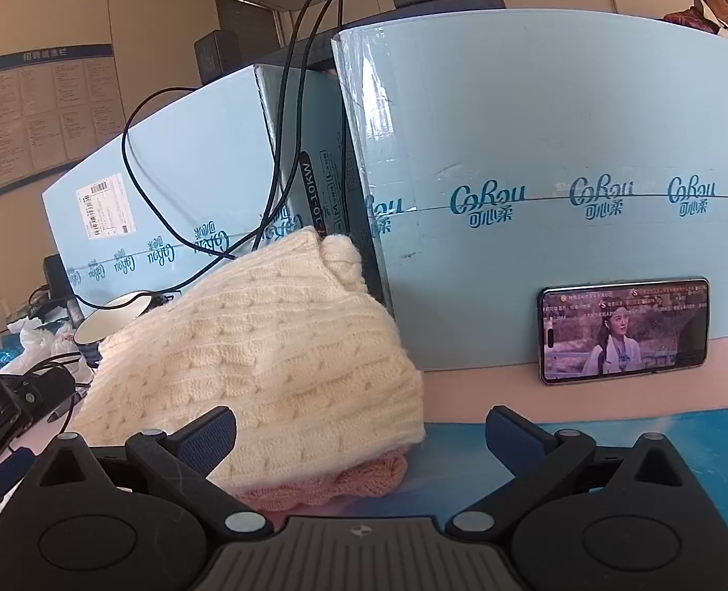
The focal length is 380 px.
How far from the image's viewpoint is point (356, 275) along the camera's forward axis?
0.255 m

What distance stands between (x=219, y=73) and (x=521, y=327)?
412 millimetres

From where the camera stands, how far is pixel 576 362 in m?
0.262

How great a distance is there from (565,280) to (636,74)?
0.171 metres

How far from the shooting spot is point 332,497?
0.696 ft

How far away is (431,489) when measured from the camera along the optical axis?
20.8 centimetres

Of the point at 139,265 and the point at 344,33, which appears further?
the point at 139,265

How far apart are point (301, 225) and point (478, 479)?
231 mm

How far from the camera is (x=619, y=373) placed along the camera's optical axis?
0.254 metres

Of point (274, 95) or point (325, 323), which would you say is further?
point (274, 95)

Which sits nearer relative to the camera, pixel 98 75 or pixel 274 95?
pixel 274 95

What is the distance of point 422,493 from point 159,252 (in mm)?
358

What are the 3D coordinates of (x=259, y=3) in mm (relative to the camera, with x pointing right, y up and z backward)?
(-1028, 2961, -2980)

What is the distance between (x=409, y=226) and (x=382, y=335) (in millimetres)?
110

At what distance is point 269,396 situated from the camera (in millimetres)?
187

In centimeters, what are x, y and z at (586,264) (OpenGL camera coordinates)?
(16.6, 2.5, -25.6)

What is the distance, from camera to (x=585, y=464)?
0.072 meters

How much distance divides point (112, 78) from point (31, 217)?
1.019 m

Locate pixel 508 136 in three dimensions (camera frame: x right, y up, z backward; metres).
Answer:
(0.097, 0.108, -0.233)

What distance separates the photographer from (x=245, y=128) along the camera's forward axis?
0.282 meters

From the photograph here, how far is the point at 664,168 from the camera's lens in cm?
21.3

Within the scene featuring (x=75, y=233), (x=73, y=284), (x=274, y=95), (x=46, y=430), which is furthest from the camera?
(x=73, y=284)

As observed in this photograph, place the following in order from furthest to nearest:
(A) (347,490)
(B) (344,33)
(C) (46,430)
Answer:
(C) (46,430)
(B) (344,33)
(A) (347,490)
